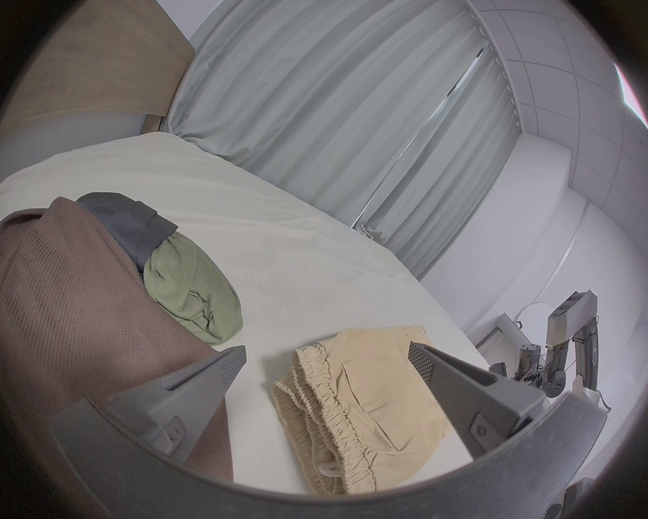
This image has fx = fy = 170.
1. Is the spot at pixel [304, 364] at less than 400mm from the camera?
A) Yes
B) No
A
2. 3000mm: is the spot at pixel [455, 215] farther than that from the camera?
A) Yes
B) No
B
3. Which is at a greater distance from the camera, the spot at pixel [374, 182] or the spot at pixel [229, 215]?
A) the spot at pixel [374, 182]
B) the spot at pixel [229, 215]
A
4. distance camera the spot at pixel [254, 122]
A) 1298mm
B) 757mm
B
5. Which of the spot at pixel [292, 305] and the spot at pixel [458, 226] is at the front, depth-wise?
A) the spot at pixel [292, 305]
B) the spot at pixel [458, 226]
A
